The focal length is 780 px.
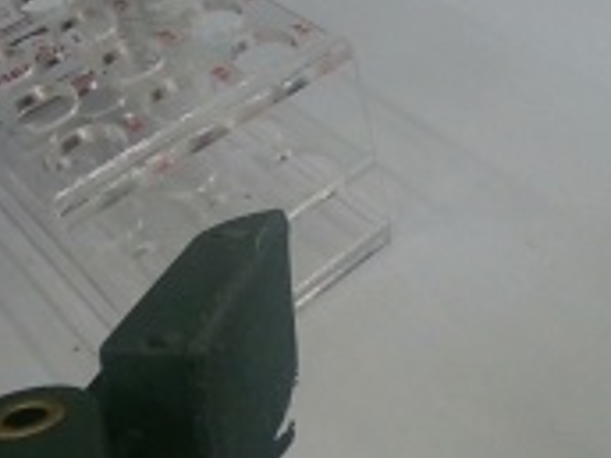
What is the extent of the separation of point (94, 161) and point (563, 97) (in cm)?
16.6

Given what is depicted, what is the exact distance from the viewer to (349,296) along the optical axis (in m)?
0.230

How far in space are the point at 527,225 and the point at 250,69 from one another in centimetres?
9.7

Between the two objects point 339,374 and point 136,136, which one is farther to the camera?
point 339,374

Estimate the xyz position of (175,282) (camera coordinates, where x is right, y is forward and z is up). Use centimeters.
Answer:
(-1.3, 8.7, -0.6)

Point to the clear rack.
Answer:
[154,115]

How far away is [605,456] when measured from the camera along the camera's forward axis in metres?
0.177

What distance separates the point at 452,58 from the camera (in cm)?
29.8

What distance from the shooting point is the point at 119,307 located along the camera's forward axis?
0.244 meters

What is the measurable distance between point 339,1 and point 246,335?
0.278m

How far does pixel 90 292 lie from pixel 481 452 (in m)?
0.131

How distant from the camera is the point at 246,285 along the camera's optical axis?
0.284 ft

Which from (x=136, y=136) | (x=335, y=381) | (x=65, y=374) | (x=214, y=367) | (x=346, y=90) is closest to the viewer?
(x=214, y=367)

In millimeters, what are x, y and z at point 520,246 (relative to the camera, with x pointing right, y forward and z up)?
(65, 228, -5)

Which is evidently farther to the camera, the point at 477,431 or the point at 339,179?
the point at 339,179

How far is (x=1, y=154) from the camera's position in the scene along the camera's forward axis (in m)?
0.193

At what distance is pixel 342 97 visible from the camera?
0.294 metres

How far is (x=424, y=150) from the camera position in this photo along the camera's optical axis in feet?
0.869
